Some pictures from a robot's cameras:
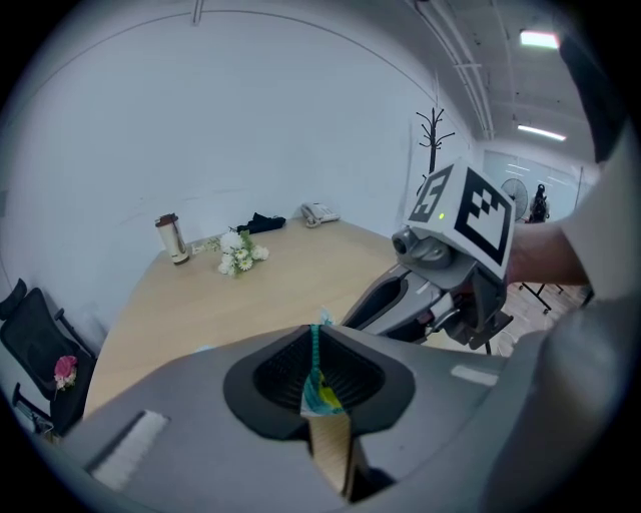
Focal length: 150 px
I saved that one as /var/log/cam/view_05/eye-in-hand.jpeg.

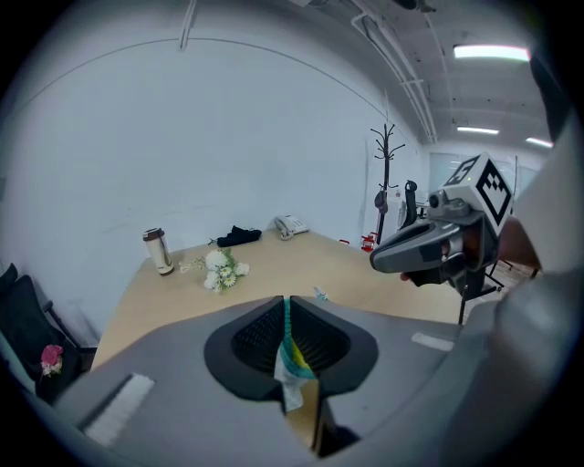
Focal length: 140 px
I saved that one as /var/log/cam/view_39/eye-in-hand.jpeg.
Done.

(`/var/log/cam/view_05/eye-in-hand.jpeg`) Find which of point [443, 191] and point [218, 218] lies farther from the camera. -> It's point [218, 218].
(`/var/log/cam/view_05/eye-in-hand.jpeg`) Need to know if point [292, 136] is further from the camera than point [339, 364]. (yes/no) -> Yes
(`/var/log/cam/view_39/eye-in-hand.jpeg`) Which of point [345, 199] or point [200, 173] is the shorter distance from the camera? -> Looks like point [200, 173].
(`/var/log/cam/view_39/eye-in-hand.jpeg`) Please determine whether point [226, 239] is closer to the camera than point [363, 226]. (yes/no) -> Yes
